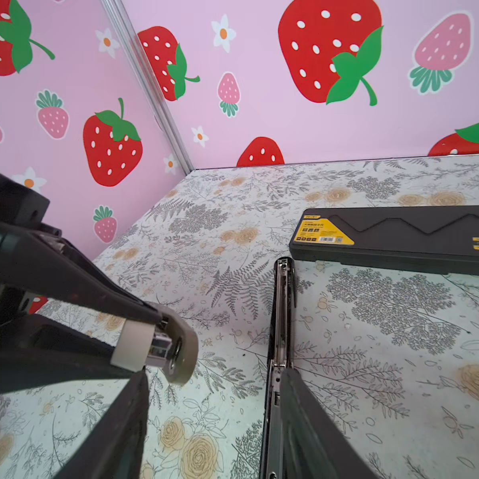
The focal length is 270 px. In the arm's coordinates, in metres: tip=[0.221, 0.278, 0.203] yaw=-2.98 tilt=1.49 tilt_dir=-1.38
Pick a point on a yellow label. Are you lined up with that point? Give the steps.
Yellow label: at (319, 232)
Going straight down, the gripper lands: below the picture
Offset right in the picture ~ 0.101 m
Offset up in the picture ~ 0.270 m
Picture right, in the arm's axes = (cos(yaw), sin(yaw)) = (cos(-2.98), sin(-2.98)) = (-0.987, -0.161)
Picture up, in the arm's axes = (-sin(yaw), cos(yaw)) = (0.161, -0.987)
Move = offset right * picture right + offset up * picture up = 0.101 * (-0.987, -0.161) + 0.270 * (0.161, -0.987) = (-0.056, -0.283) m
New position = tip + move = (0.221, 0.278) + (-0.056, -0.283) = (0.165, -0.005) m
Length of the move = sqrt((-0.056)**2 + (-0.283)**2) = 0.288 m
Lined up (within 0.02 m)? 0.288 >= 0.02, so no
